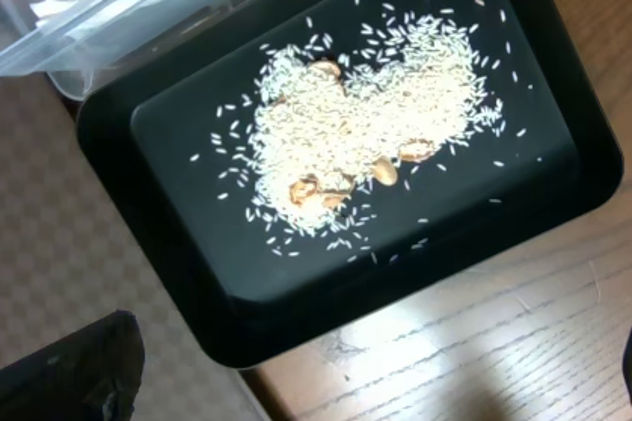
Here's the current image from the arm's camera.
how much to nudge the hand left or right for the black tray seen at (186, 263)
[1] 5.0 inches to the right [2] 5.0 inches to the left
2
How far off is the black tray seen at (186, 263) from whoever took this picture?
[1] 25.4 inches [2] 6.2 inches [3] 12.6 inches
3
